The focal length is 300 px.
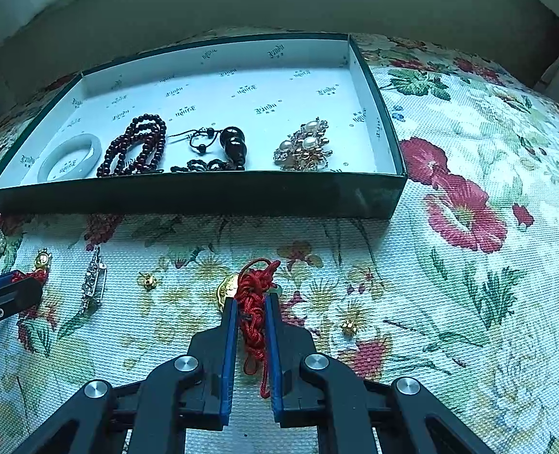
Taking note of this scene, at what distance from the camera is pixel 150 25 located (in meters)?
0.415

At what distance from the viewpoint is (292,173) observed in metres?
0.134

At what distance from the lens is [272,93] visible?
0.243 metres

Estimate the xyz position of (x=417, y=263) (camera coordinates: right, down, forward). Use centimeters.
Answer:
(7.3, 1.9, 14.3)

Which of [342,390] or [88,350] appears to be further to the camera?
[88,350]

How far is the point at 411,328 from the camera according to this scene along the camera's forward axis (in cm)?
12.4

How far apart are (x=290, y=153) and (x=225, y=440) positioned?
16.1 cm

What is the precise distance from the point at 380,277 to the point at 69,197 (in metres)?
0.196

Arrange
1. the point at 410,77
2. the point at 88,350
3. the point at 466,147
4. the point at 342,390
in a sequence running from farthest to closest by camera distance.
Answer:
the point at 410,77
the point at 466,147
the point at 88,350
the point at 342,390

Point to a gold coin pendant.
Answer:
[228,291]

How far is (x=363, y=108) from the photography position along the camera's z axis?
218 millimetres

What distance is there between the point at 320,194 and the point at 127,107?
0.773 feet

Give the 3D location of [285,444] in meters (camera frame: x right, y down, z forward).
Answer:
(0.004, 0.089, 0.098)

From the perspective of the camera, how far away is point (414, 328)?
0.123 meters

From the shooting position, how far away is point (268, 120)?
217 millimetres

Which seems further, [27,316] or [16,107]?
[16,107]

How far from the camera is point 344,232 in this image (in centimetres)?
15.7

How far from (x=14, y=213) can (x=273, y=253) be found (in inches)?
9.28
